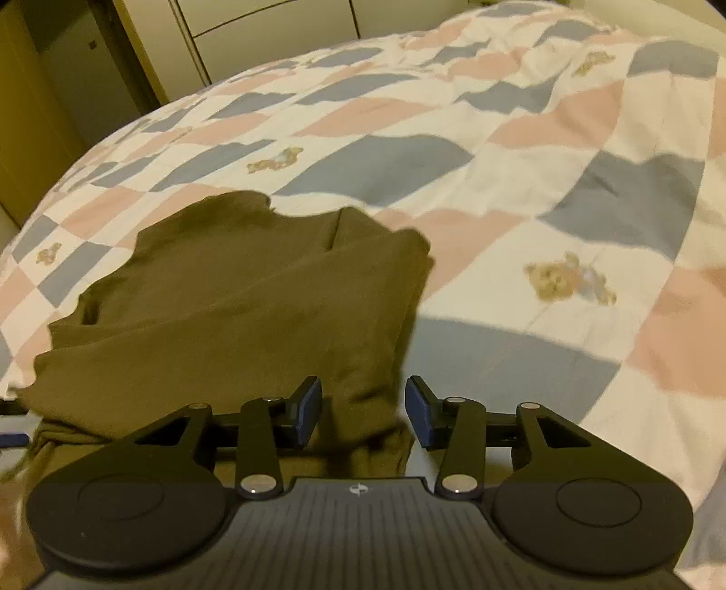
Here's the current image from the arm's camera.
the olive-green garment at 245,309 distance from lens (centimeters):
22.6
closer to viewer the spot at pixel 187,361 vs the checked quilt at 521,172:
spot at pixel 187,361
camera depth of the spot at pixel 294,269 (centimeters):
23.4
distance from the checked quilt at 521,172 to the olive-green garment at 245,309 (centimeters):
27.7
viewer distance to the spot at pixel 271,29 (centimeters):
127.7
